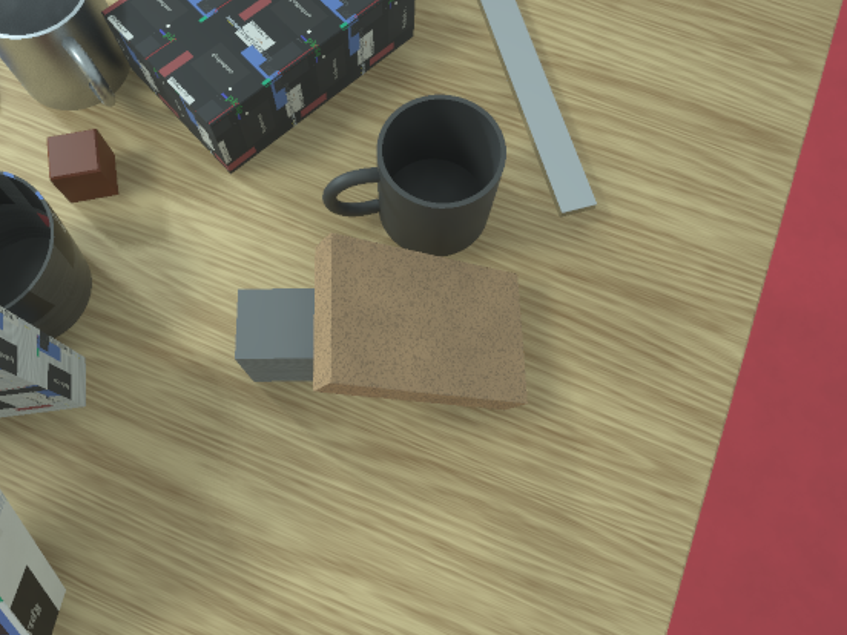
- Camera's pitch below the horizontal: 71°
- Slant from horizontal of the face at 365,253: 29°
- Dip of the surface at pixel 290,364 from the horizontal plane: 89°
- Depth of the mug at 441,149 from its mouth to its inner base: 72 mm
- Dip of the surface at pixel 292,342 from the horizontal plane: 0°
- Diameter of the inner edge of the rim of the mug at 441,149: 77 mm
